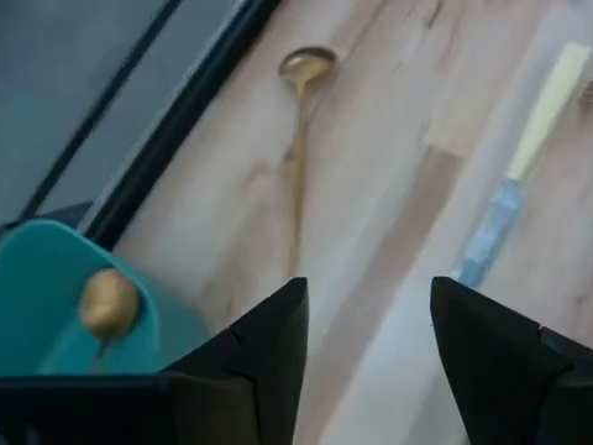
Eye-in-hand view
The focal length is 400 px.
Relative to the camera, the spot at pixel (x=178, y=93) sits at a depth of 0.363 meters.
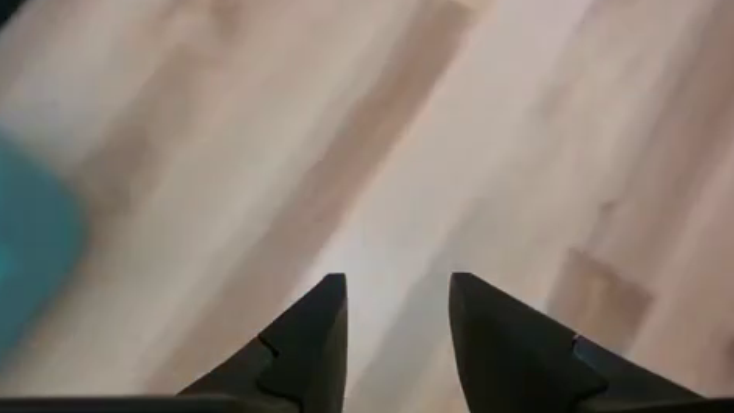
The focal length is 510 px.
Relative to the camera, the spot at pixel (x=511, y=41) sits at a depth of 0.253 meters.
